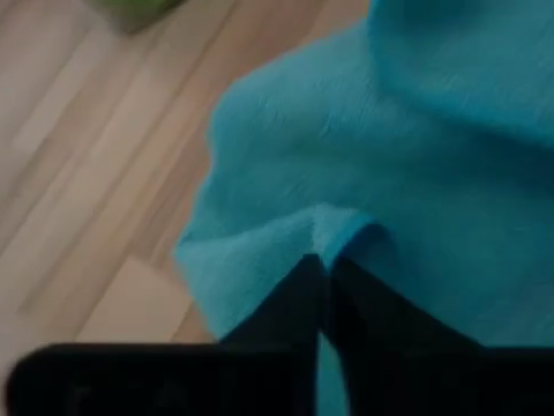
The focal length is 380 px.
Depth reading at pixel x=82, y=59?
Options: 23 cm | 6 cm | 46 cm | 12 cm

23 cm

Estimate the real-world distance between pixel x=311, y=96 and pixel x=402, y=61.
Options: 3 cm | 6 cm | 2 cm | 10 cm

3 cm

How far does the camera sit from pixel x=418, y=57?
Options: 3 cm | 13 cm | 7 cm

13 cm

In this photo, does pixel x=172, y=30 lie less than 9.3 cm from the point the shot was taken from?
Options: No | Yes

No

Pixel x=178, y=218 from pixel x=418, y=57, distance?
Options: 51 cm | 25 cm | 12 cm

12 cm

Estimate how far pixel x=406, y=149 lies from pixel x=172, y=30 in the physical scene.
Options: 16 cm | 8 cm | 34 cm

16 cm

